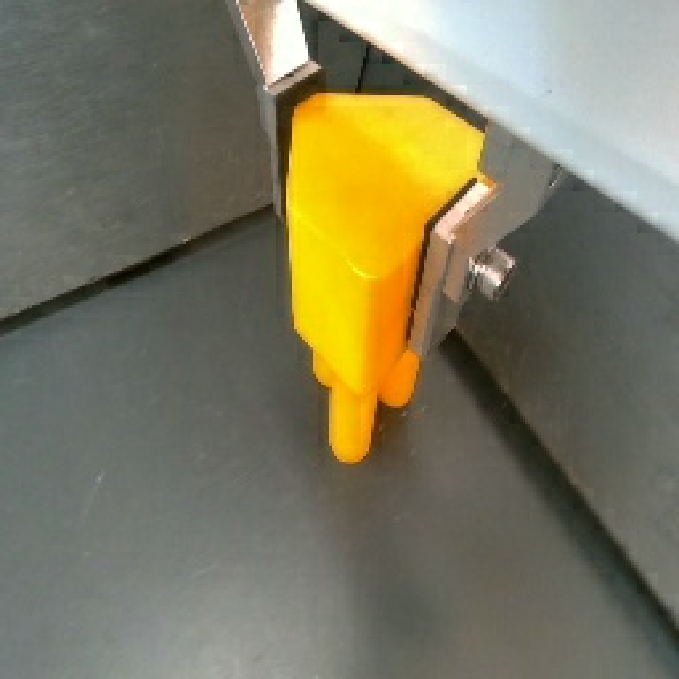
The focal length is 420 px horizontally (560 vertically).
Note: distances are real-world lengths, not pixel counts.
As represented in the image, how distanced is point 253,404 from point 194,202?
10.4 centimetres

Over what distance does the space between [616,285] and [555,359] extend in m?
0.032

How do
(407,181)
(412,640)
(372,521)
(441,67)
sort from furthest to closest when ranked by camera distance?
(372,521) → (412,640) → (407,181) → (441,67)

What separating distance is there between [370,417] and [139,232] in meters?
0.159

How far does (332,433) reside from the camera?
17.5 cm

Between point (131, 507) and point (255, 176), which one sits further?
point (255, 176)

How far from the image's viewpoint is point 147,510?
0.175 m

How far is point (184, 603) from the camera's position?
158 mm

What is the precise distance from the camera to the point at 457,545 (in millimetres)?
169

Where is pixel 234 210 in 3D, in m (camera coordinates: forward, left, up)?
(0.253, 0.059, 0.060)

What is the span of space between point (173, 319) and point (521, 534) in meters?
0.187

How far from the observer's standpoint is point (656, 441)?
155mm

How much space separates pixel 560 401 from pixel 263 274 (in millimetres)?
160

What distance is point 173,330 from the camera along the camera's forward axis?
0.222 meters

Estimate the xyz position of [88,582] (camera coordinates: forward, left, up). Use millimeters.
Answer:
(161, 95, -71)

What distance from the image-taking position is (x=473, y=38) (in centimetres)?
6.9

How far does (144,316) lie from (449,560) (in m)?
0.179

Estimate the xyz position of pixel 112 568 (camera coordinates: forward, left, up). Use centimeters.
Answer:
(16.4, 8.7, -6.8)

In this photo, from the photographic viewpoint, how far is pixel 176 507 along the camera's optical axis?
176mm

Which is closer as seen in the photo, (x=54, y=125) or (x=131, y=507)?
(x=131, y=507)

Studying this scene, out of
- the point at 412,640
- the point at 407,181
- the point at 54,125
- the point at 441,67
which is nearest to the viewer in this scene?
the point at 441,67

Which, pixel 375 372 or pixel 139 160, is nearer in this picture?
pixel 375 372

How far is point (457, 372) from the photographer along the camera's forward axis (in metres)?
0.210
